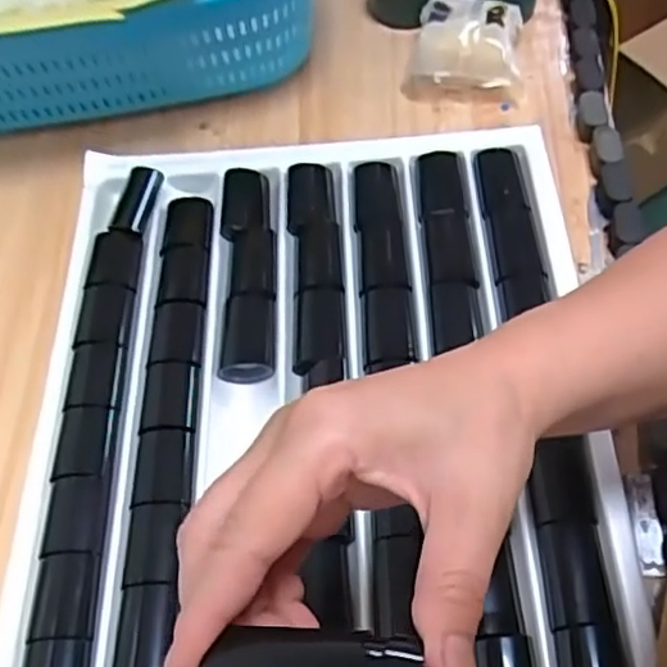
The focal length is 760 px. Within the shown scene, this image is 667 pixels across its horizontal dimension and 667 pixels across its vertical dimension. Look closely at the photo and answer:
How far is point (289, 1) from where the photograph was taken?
0.592m

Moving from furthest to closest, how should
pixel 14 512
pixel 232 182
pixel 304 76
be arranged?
1. pixel 304 76
2. pixel 232 182
3. pixel 14 512

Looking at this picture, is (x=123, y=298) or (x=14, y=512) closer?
(x=14, y=512)

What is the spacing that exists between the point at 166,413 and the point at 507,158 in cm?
30.3

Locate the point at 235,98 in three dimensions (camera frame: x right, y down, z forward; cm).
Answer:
(-7.5, -18.5, 65.7)

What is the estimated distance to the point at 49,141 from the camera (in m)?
0.659

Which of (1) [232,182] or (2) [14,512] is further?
(1) [232,182]

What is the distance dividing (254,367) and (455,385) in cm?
25.4

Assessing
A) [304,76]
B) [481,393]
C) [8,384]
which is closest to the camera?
[481,393]

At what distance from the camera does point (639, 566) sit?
15.15 inches

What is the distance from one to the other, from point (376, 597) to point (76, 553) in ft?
0.555

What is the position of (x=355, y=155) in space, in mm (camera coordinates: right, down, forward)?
(19, -125, 575)

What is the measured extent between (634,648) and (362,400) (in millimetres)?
234

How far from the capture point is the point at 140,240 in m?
0.562

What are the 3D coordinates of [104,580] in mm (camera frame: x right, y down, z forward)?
(-122, 134, 412)

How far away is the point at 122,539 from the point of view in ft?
1.388

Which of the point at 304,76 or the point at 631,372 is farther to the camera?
the point at 304,76

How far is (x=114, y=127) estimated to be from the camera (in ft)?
2.140

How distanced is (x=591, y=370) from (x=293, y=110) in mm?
445

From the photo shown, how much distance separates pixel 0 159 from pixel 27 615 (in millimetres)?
387

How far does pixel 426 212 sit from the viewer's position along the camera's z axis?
21.33 inches

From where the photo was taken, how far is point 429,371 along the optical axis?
252 millimetres

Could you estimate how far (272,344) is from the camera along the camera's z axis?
490 millimetres
